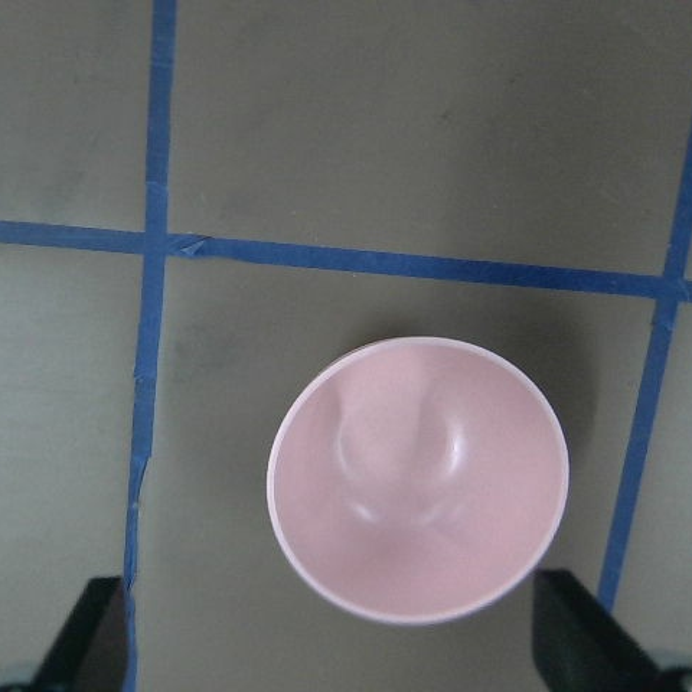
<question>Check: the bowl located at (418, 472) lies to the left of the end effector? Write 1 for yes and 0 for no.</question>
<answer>0</answer>
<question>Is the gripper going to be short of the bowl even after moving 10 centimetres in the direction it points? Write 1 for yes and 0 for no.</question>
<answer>1</answer>
